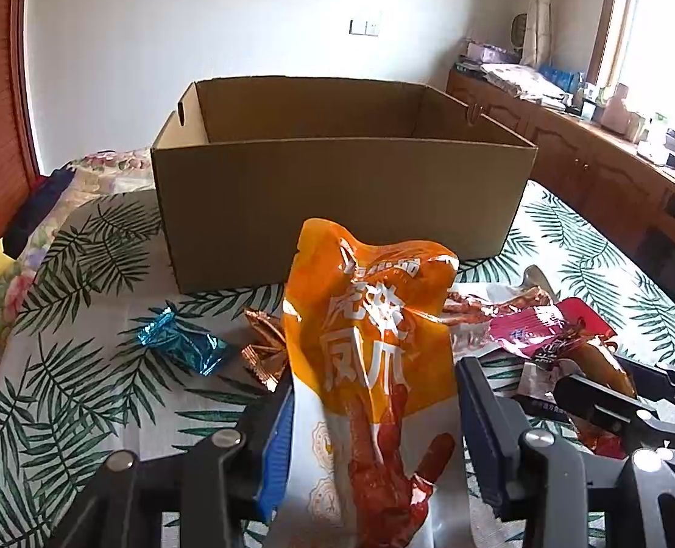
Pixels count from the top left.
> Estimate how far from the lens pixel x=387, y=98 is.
Close to 44.1 cm.
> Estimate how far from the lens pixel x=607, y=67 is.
Close to 133.1 cm.
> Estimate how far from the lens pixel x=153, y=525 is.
Close to 6.2 cm.
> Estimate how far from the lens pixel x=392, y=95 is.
Close to 43.9 cm.
